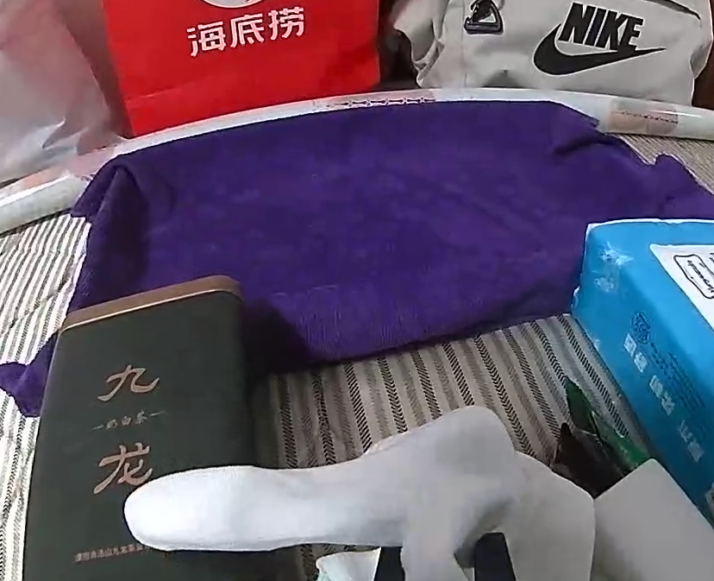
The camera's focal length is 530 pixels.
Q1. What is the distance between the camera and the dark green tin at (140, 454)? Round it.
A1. 14 centimeters.

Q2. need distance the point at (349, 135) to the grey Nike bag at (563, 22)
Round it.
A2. 23 centimeters.

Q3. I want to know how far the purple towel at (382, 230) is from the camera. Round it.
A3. 32 centimeters.

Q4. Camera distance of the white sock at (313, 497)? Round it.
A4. 11 centimeters.

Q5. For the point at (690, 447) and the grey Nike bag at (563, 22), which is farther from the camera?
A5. The grey Nike bag at (563, 22).

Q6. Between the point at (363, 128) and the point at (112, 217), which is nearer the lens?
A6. The point at (112, 217).

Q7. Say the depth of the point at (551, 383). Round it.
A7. 23 centimeters.

